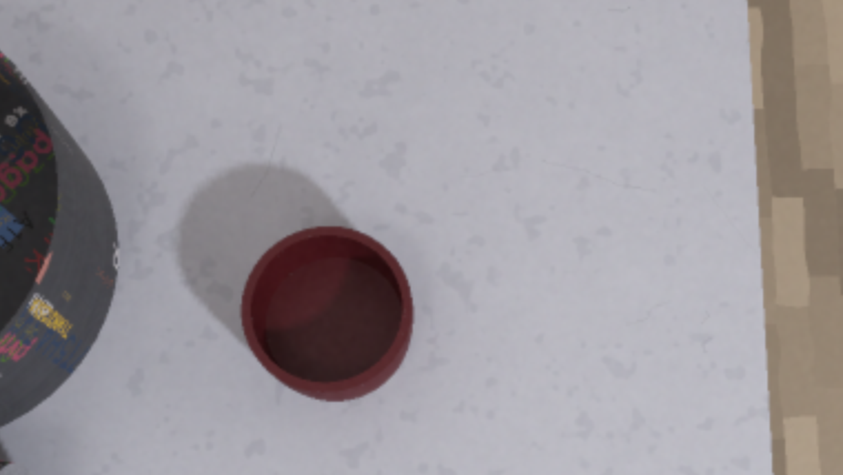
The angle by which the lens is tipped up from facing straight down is 17 degrees.
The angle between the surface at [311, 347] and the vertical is 90 degrees.
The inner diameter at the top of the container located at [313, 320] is 5 cm.
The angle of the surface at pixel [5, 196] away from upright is 90 degrees.
